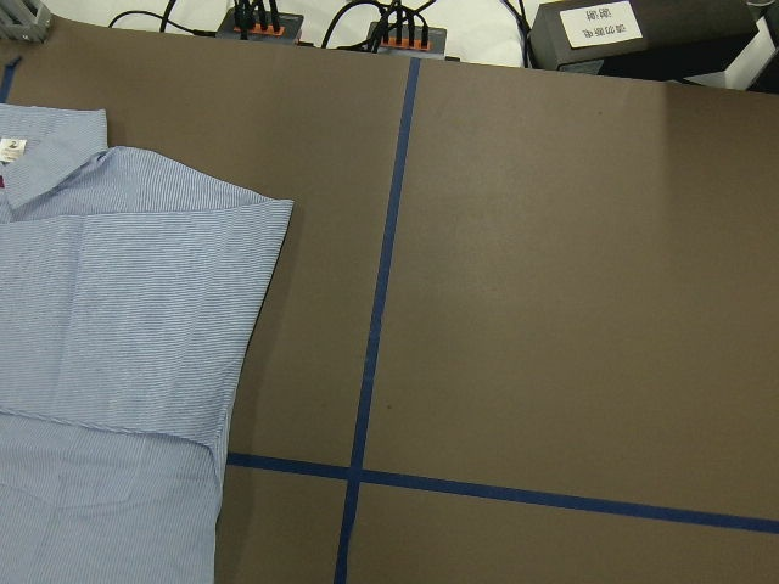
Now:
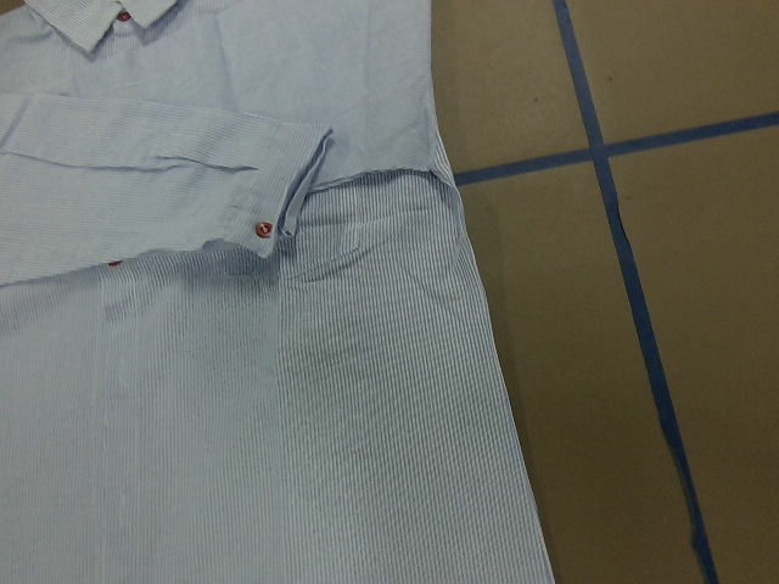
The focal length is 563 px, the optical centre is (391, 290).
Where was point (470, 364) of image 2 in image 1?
out of view
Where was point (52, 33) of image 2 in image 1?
out of view
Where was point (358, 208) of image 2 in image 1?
[141, 461]
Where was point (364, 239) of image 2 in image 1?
[136, 492]
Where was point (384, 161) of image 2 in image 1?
[175, 425]
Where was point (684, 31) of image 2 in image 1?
[462, 383]
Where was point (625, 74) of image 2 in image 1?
[401, 407]
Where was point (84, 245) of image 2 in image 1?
out of view
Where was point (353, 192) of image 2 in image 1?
[142, 444]
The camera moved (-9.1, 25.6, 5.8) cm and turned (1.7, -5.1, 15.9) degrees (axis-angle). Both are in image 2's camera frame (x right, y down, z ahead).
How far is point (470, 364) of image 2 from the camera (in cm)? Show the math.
Same point in image 1: out of view, so can't triangulate
Depth by eye ≈ 36.2 cm
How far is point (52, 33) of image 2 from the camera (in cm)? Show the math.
Same point in image 1: out of view, so can't triangulate
Depth by eye ≈ 50.9 cm
